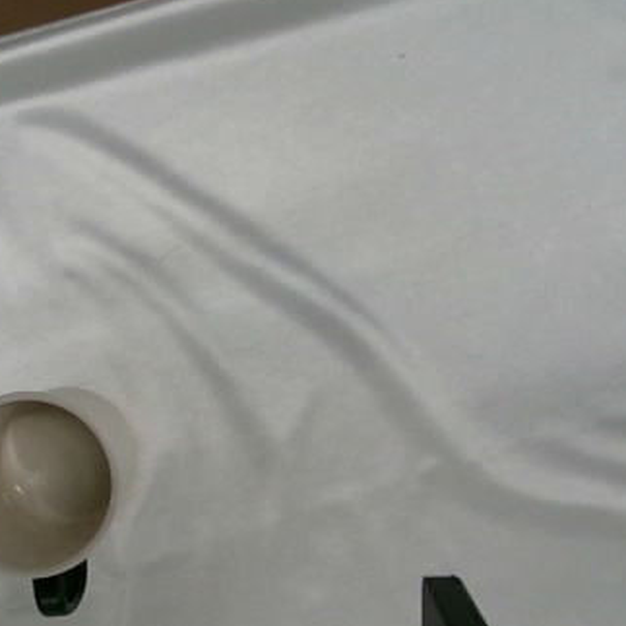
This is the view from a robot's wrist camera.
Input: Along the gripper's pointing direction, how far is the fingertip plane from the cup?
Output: ~29 cm
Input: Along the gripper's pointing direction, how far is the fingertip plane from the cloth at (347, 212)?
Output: ~31 cm
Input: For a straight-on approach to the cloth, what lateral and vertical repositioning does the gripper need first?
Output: right: 7 cm, then up: 9 cm
